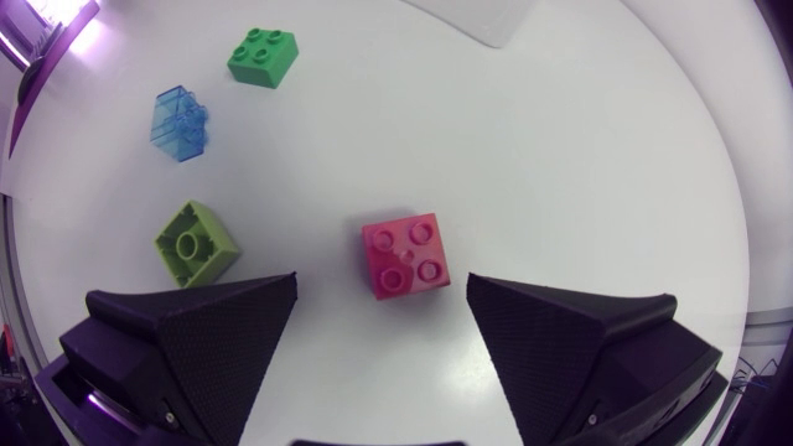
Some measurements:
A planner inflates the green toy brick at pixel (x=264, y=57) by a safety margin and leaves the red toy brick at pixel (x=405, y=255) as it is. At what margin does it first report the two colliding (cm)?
9.7 centimetres.
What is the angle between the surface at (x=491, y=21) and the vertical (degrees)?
89°.
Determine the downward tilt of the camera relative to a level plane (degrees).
79°.
